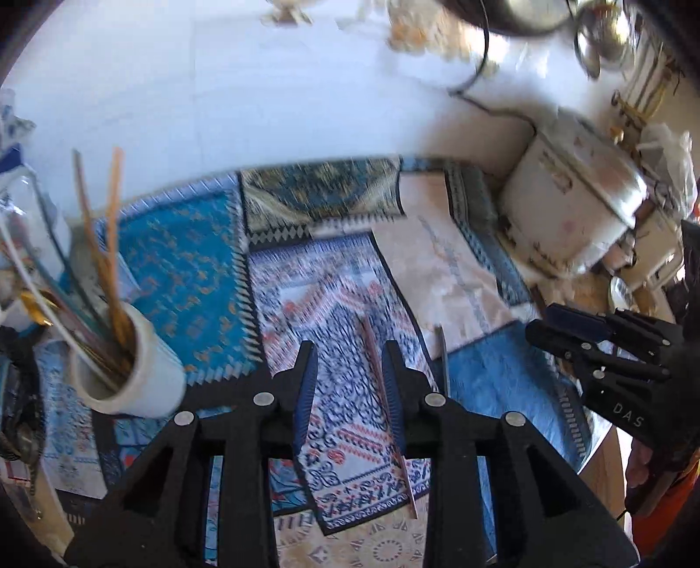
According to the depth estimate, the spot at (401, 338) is 29.5cm from the camera.
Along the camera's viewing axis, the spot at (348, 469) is 21.2cm out.
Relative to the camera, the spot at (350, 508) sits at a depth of 18.9cm.
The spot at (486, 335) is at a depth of 32.5cm.
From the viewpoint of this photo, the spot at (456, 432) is 6.3cm away.
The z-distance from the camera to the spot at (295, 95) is 25.9cm.
